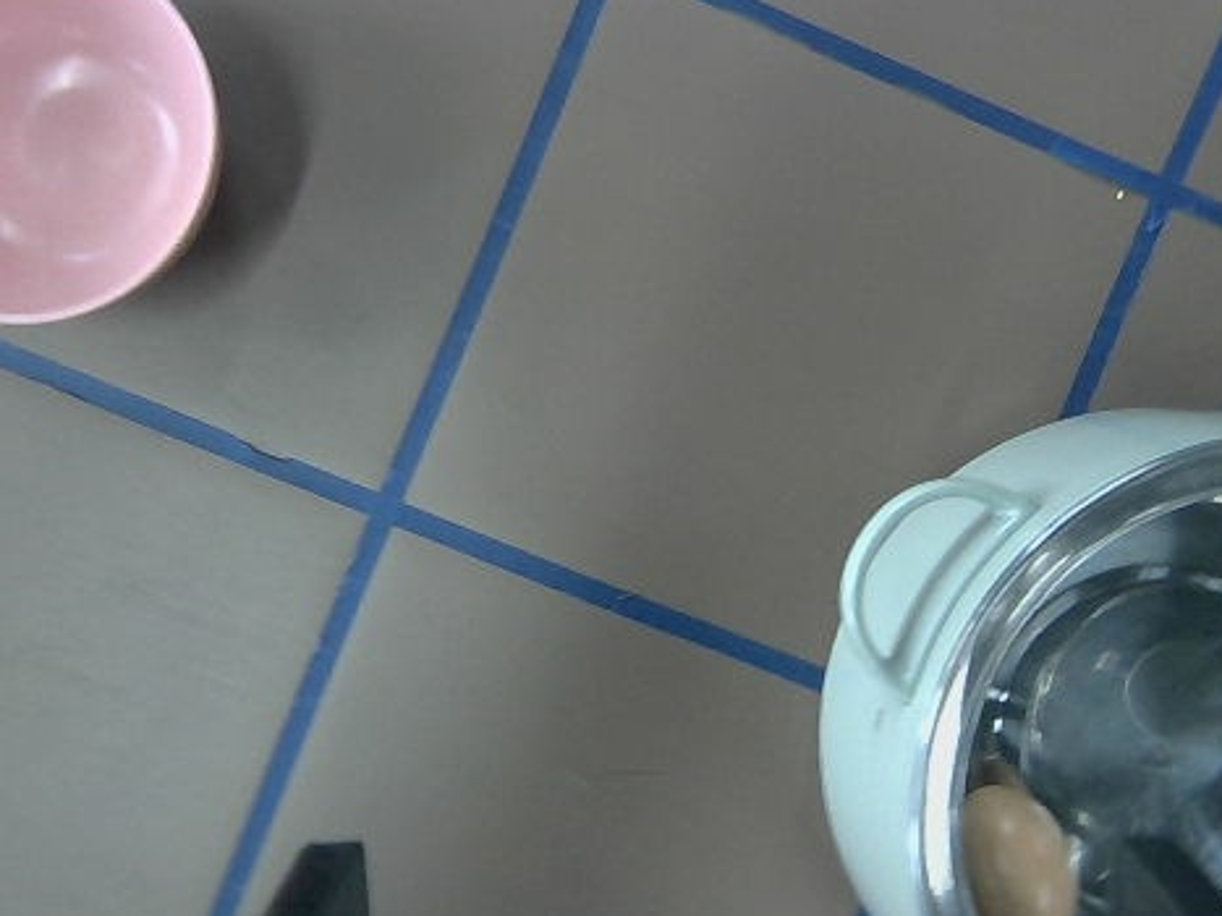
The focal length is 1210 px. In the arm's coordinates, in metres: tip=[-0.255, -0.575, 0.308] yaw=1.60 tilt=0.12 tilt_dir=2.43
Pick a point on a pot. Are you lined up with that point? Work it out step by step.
Pot: at (1184, 624)
Spot straight below the gripper: (601, 565)
Gap right in the picture ~ 0.218 m
Gap up in the picture ~ -0.023 m
Picture right, in the arm's axes = (cos(yaw), sin(yaw)) = (cos(1.60), sin(1.60)) = (-0.029, 1.000)
Picture up, in the arm's axes = (-sin(yaw), cos(yaw)) = (-1.000, -0.029)
Move = gap right * picture right + gap up * picture up = 0.218 * (-0.029, 1.000) + (-0.023) * (-1.000, -0.029) = (0.017, 0.219) m
Target = tip + move = (-0.255, -0.575) + (0.017, 0.219) = (-0.238, -0.356) m
Length of the move = sqrt(0.017**2 + 0.219**2) = 0.220 m
Lined up (within 0.02 m)? 0.220 >= 0.02, so no
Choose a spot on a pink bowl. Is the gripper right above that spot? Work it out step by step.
Pink bowl: at (14, 100)
Spot straight below the gripper: (601, 565)
Gap right in the picture ~ -0.222 m
Gap up in the picture ~ 0.183 m
Picture right, in the arm's axes = (cos(yaw), sin(yaw)) = (cos(1.60), sin(1.60)) = (-0.029, 1.000)
Picture up, in the arm's axes = (-sin(yaw), cos(yaw)) = (-1.000, -0.029)
Move = gap right * picture right + gap up * picture up = -0.222 * (-0.029, 1.000) + 0.183 * (-1.000, -0.029) = (-0.177, -0.227) m
Target = tip + move = (-0.255, -0.575) + (-0.177, -0.227) = (-0.432, -0.802) m
Length of the move = sqrt((-0.177)**2 + (-0.227)**2) = 0.288 m
Lined up (within 0.02 m)? 0.288 >= 0.02, so no
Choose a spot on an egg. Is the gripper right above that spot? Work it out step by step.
Egg: at (1021, 867)
Spot straight below the gripper: (601, 565)
Gap right in the picture ~ 0.141 m
Gap up in the picture ~ -0.101 m
Picture right, in the arm's axes = (cos(yaw), sin(yaw)) = (cos(1.60), sin(1.60)) = (-0.029, 1.000)
Picture up, in the arm's axes = (-sin(yaw), cos(yaw)) = (-1.000, -0.029)
Move = gap right * picture right + gap up * picture up = 0.141 * (-0.029, 1.000) + (-0.101) * (-1.000, -0.029) = (0.097, 0.144) m
Target = tip + move = (-0.255, -0.575) + (0.097, 0.144) = (-0.158, -0.431) m
Length of the move = sqrt(0.097**2 + 0.144**2) = 0.174 m
Lined up (within 0.02 m)? 0.174 >= 0.02, so no
